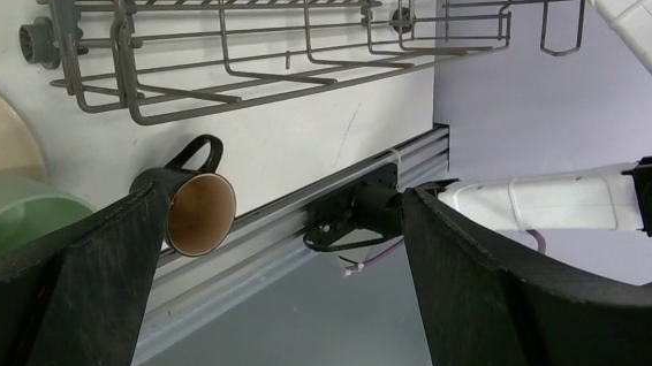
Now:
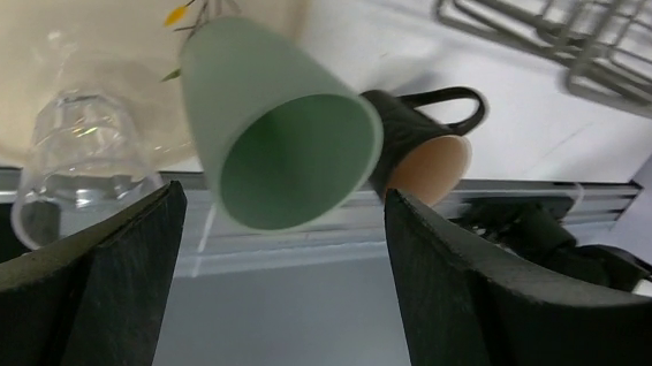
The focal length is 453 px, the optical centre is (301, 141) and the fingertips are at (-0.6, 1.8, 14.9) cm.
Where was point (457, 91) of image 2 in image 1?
[197, 141]
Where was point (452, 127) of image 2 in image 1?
[201, 169]
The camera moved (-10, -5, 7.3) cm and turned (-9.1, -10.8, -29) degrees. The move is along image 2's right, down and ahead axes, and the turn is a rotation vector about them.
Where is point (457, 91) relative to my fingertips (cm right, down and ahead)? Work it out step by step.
Same point in image 1: (197, 141)
Lens distortion: small
Corrected for the turn = (197, 141) rotated by (9.1, 10.8, 29) degrees = (310, 43)
Shift in x = 310 - 457 = -147 px
Pixels from centre = 310 - 301 = 9 px
Depth = (focal length * move right - pixels from centre * move ahead) / shift = (453 * (-10) - 9 * 7.3) / (-147) = (-4530 - 65.7) / (-147) = -4595.7 / (-147) = 31.3 cm
Right of the camera = (x - centre x) * depth / focal length = (457 - 301) * 31.3 / 453 = 10.8 cm
Down from the camera = (y - centre y) * depth / focal length = (91 - 141) * 31.3 / 453 = -3.5 cm
Offset = (right, down, depth) - fingertips = (10.8, -3.5, 31.3) - (-0.6, 1.8, 14.9) = (11.4, -5.3, 16.4) cm
Between the fingers? no
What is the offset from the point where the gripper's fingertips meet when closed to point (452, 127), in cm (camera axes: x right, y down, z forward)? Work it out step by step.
Same point in image 1: (201, 169)
Lens distortion: small
Corrected for the turn = (201, 169) rotated by (9.1, 10.8, 29) degrees = (301, 70)
Shift in x = 301 - 452 = -151 px
Pixels from centre = 301 - 301 = 0 px
Depth = (focal length * move right - pixels from centre * move ahead) / shift = (453 * (-10) - 0 * 7.3) / (-151) = (-4530 - 0) / (-151) = -4530 / (-151) = 30.0 cm
Right of the camera = (x - centre x) * depth / focal length = (452 - 301) * 30.0 / 453 = 10.0 cm
Down from the camera = (y - centre y) * depth / focal length = (127 - 141) * 30.0 / 453 = -0.9 cm
Offset = (right, down, depth) - fingertips = (10.0, -0.9, 30.0) - (-0.6, 1.8, 14.9) = (10.6, -2.7, 15.1) cm
Between the fingers? no
